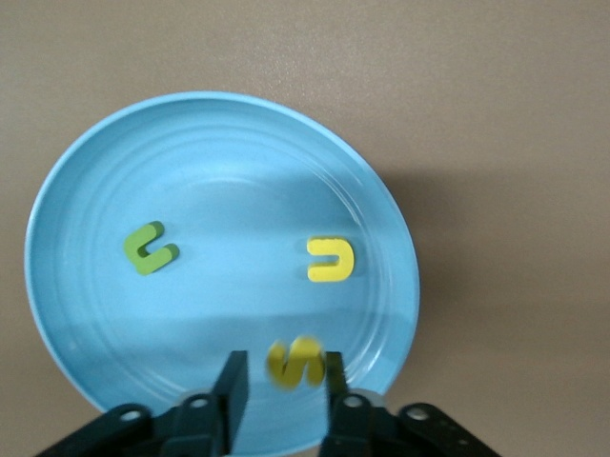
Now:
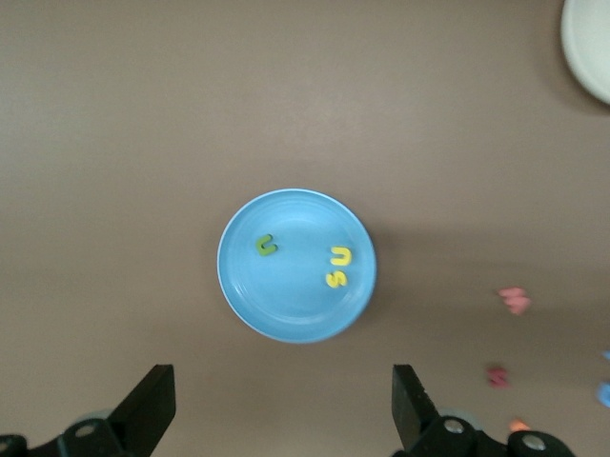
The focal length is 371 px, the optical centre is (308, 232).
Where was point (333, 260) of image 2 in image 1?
[312, 271]
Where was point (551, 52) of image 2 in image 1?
out of view
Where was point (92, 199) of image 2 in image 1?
out of view
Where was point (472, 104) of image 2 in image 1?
out of view
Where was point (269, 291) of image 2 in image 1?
[175, 349]
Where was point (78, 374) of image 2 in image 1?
out of view
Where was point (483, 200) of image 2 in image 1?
out of view
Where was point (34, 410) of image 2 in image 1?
out of view
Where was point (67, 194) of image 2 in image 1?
out of view
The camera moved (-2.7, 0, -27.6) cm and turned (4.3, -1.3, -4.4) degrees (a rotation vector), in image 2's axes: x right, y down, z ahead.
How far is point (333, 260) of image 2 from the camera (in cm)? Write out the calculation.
Same point in image 1: (312, 271)
Lens distortion: small
Corrected for the turn = (312, 271) rotated by (-4.3, 1.3, 4.4) degrees = (316, 300)
Parallax in y = 300 - 260 = 40 px
Pixels from centre = 300 - 232 = 68 px
Depth = (focal length * move down - pixels from centre * move ahead) / parallax = (371 * 0 - 68 * (-27.6)) / 40 = (0 - (-1876.8)) / 40 = 1876.8 / 40 = 46.9 cm
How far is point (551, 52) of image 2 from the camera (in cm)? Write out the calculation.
Same point in image 1: out of view, so can't triangulate
Depth ≈ 41.0 cm
